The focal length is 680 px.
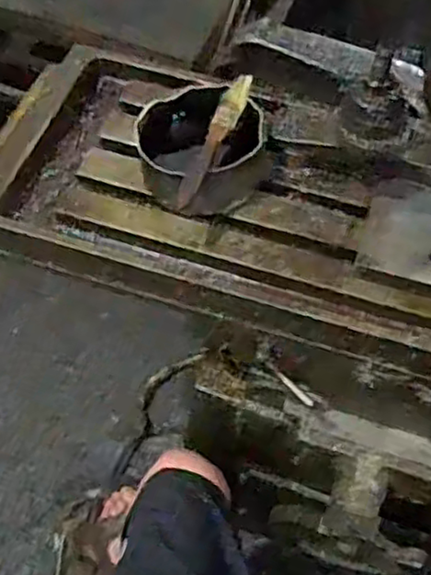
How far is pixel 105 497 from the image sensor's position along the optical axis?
1.122 metres

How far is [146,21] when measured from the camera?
5.323ft

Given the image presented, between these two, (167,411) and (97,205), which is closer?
(97,205)

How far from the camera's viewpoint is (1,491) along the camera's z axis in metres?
1.340

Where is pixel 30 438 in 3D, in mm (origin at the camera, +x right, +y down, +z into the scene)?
(-378, 313, 1400)

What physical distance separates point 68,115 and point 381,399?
43.1 centimetres

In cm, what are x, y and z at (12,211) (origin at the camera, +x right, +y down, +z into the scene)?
(-18.4, -6.8, 62.9)

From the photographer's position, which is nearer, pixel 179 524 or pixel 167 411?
pixel 179 524

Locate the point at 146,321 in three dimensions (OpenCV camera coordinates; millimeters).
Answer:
(-153, 80, 1529)

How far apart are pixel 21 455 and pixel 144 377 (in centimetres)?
29.7

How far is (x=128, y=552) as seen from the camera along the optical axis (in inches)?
26.61

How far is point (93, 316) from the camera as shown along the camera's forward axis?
1.574 metres

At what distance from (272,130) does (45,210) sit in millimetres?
219

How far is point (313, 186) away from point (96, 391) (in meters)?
0.967

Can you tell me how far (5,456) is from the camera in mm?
1385

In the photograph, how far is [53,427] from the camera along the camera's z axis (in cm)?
141.6

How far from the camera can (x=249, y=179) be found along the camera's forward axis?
63.6cm

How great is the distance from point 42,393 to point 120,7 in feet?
2.942

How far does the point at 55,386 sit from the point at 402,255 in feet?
3.520

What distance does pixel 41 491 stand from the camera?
1332 mm

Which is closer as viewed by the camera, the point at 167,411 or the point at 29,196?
the point at 29,196
